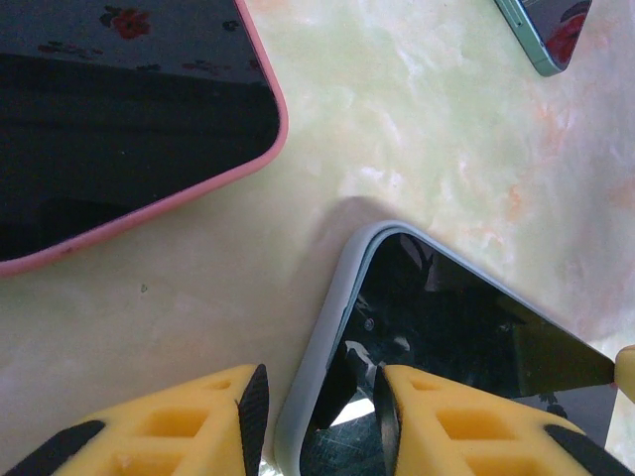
Which one is closer to the lens, the dark screen at (466, 327) or the pink-cased phone at (119, 119), in this image? Tell me briefly.
Answer: The pink-cased phone sits closer.
Could you check which is nearer to the camera, the spot at pixel (282, 218) or the spot at pixel (21, 168)? Tell me briefly.
Answer: Closer: the spot at pixel (21, 168)
Check whether the distance from the camera to the spot at pixel (205, 208) is below 6 cm. Write 1 for yes and 0 for no.
Answer: 0
What distance is the spot at pixel (177, 351) from the camera at? Tell me briefly.
Answer: It's roughly 8.7 cm from the lens.
So how far is the dark screen at (466, 327) from the pink-cased phone at (119, 119)? Tell me briefly.
Answer: About 11.4 cm.
closer to camera: the spot at pixel (410, 240) or the spot at pixel (571, 105)? Tell me briefly.
Answer: The spot at pixel (410, 240), I think.
